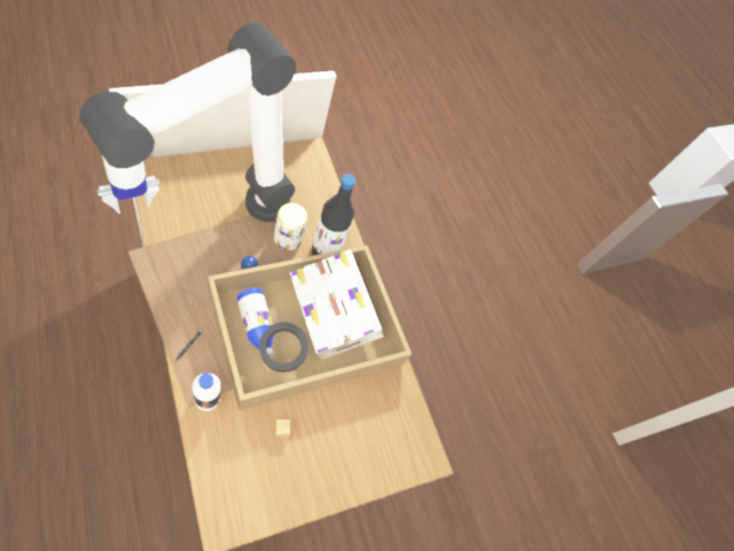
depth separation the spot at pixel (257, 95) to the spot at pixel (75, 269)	0.9 m
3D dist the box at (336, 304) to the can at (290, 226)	0.2 m
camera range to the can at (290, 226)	1.3 m
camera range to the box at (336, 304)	1.3 m
